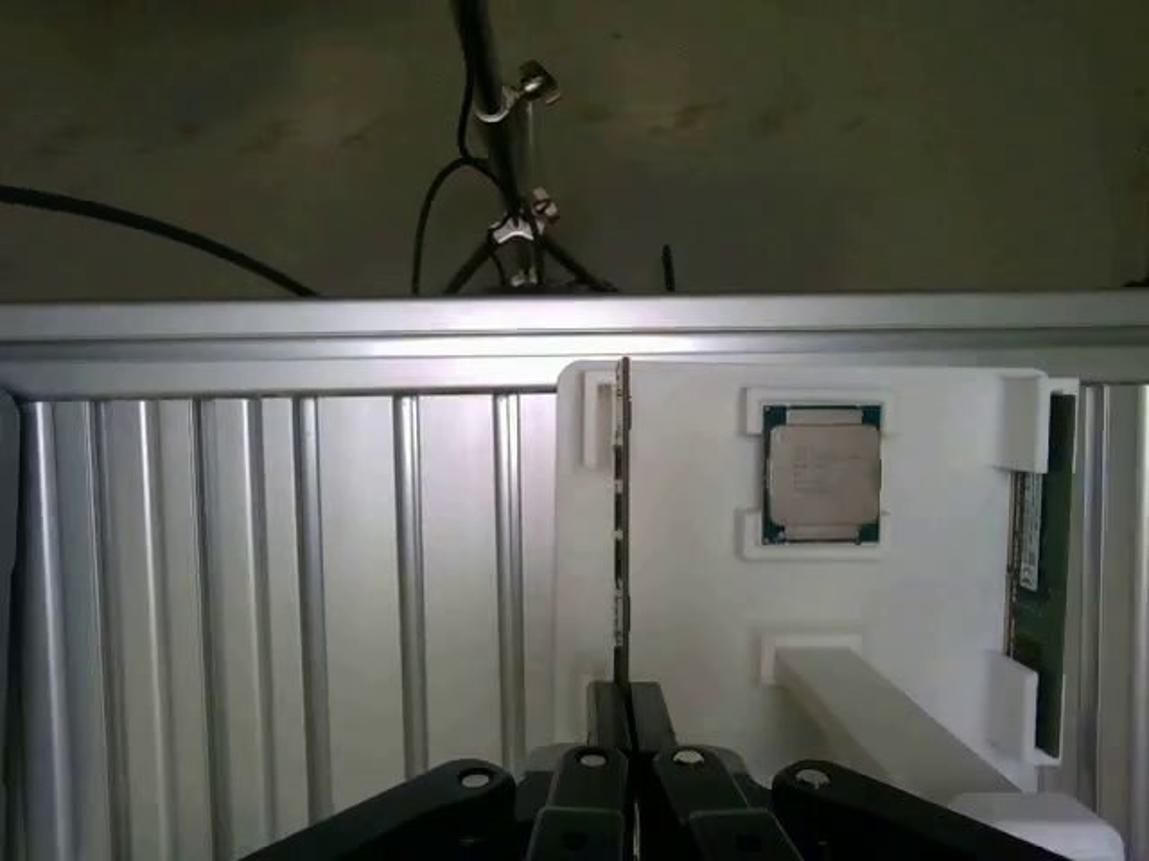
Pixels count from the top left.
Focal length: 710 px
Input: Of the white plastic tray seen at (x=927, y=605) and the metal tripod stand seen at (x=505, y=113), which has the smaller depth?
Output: white plastic tray
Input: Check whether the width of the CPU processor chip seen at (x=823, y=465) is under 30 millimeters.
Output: no
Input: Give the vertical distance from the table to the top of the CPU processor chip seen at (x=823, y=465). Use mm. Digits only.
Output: 24
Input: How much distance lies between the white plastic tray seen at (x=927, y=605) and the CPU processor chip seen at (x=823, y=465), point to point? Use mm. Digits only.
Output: 75
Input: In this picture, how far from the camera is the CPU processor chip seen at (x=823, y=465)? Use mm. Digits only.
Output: 260
